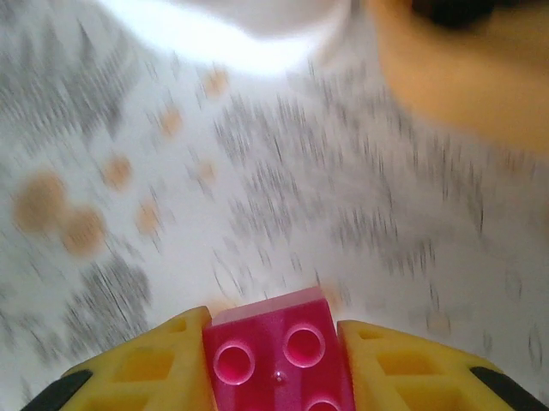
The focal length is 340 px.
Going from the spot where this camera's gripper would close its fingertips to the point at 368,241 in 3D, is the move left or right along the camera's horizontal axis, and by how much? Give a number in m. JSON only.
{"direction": "right", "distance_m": 0.041}

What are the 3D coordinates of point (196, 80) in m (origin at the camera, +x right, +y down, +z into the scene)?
(-0.048, -0.074, 0.199)

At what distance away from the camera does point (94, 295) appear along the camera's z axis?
18.1 cm

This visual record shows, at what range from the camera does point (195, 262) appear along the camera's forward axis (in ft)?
0.563

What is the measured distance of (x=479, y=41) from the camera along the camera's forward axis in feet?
0.509

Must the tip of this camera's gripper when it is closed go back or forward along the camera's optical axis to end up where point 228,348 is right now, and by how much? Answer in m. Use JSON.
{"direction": "back", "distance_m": 0.018}

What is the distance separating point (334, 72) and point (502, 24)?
7.9cm

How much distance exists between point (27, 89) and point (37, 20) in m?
0.060

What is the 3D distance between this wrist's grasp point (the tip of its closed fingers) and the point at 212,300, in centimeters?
7.9

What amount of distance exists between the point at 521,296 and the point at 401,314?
4.7 centimetres

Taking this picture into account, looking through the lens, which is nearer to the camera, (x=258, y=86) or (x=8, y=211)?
(x=258, y=86)

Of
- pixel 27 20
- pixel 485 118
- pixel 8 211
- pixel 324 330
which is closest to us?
pixel 324 330

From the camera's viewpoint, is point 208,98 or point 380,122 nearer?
point 380,122

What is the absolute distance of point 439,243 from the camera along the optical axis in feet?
0.478

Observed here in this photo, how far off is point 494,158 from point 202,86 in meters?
0.157

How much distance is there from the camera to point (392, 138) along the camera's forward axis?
162mm

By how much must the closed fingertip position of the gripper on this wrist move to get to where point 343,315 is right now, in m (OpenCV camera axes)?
(0.028, 0.013, 0.055)

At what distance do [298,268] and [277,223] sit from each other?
24 millimetres

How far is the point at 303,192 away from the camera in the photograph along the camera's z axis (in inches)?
6.55

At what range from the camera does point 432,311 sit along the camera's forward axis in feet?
0.460

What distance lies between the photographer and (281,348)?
7.7 centimetres

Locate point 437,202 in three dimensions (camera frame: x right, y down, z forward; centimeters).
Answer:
(7.2, -0.1, 15.0)

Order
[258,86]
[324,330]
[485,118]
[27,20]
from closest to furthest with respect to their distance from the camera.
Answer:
[324,330] < [485,118] < [258,86] < [27,20]

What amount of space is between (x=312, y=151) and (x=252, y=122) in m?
0.039

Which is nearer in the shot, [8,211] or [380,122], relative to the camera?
[380,122]

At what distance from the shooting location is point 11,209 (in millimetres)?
211

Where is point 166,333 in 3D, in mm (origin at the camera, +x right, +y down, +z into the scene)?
(-26, 31, 79)
